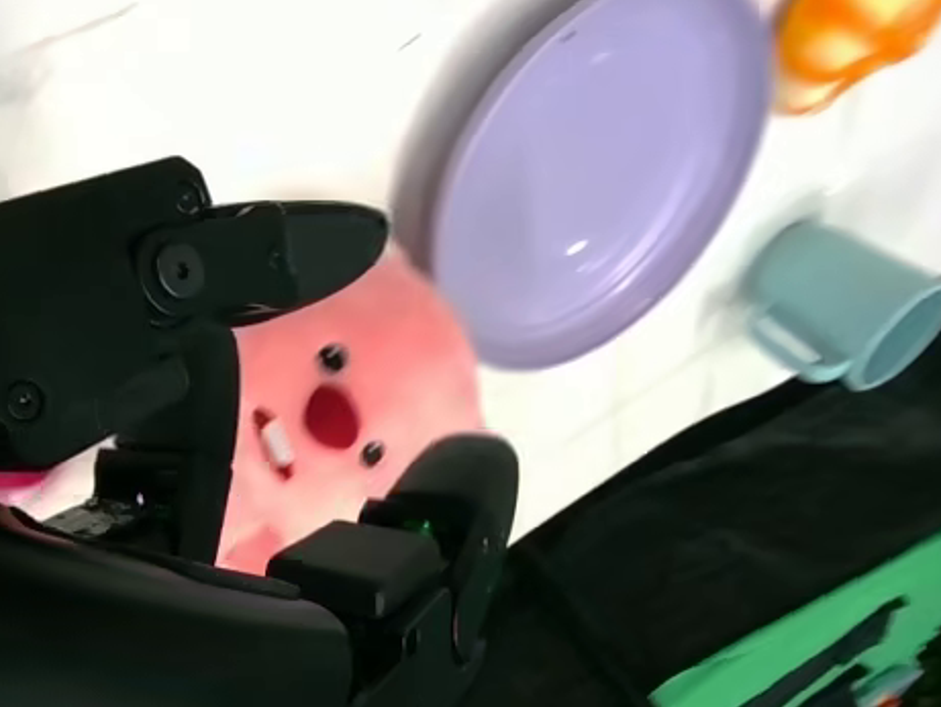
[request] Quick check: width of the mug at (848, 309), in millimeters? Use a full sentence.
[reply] Width-wise, the mug at (848, 309) comes in at 118 mm.
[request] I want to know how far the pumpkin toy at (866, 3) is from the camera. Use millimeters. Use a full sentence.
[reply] The pumpkin toy at (866, 3) lies at roughly 362 mm from the camera.
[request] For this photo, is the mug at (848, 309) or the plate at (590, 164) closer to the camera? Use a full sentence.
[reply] Measured from the camera, the closer of the mug at (848, 309) and the plate at (590, 164) is the plate.
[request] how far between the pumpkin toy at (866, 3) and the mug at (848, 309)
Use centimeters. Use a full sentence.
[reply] The direct distance between the pumpkin toy at (866, 3) and the mug at (848, 309) works out to 17.6 cm.
